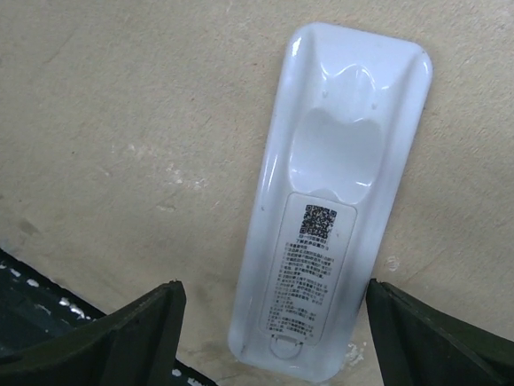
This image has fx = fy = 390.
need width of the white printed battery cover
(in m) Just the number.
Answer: 0.048
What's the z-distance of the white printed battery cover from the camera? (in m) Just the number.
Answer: 0.121
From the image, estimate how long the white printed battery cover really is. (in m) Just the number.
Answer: 0.132
